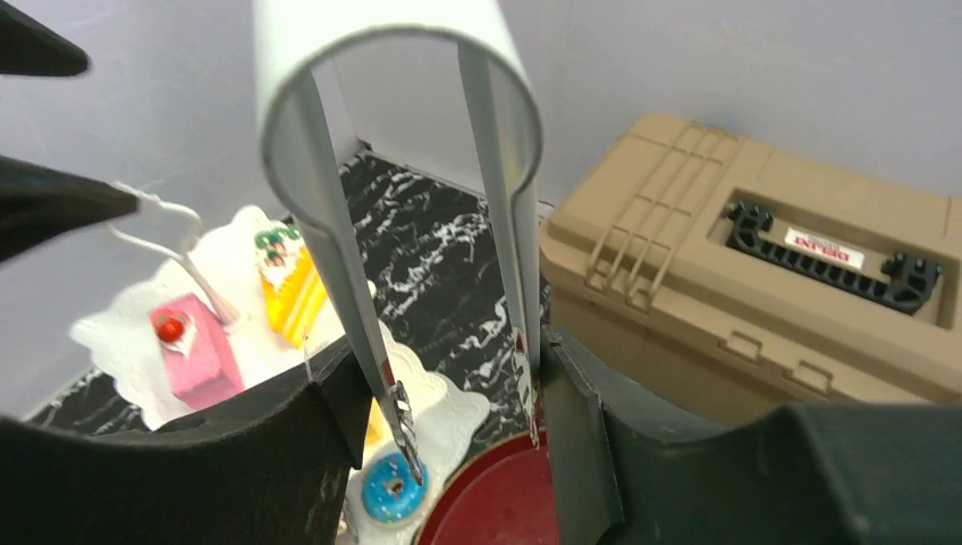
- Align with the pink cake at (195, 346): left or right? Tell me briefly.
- The pink cake at (195, 346) lies to the gripper's left.
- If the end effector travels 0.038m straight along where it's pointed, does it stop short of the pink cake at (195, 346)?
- yes
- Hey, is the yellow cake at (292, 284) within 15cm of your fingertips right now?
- no
